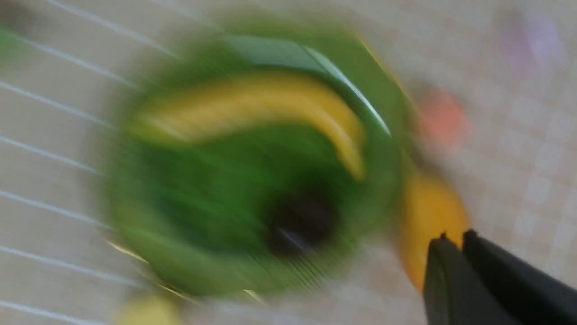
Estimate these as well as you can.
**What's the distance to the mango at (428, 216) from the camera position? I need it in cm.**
34.5 centimeters, roughly.

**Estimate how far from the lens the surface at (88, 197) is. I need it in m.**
The surface at (88, 197) sits about 0.339 meters away.

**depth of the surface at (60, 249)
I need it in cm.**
The depth is 33.1 centimeters.

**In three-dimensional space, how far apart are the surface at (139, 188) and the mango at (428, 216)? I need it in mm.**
Approximately 238 millimeters.

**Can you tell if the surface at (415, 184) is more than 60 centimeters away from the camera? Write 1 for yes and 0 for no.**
0

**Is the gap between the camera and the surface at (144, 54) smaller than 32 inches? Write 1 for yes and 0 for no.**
1

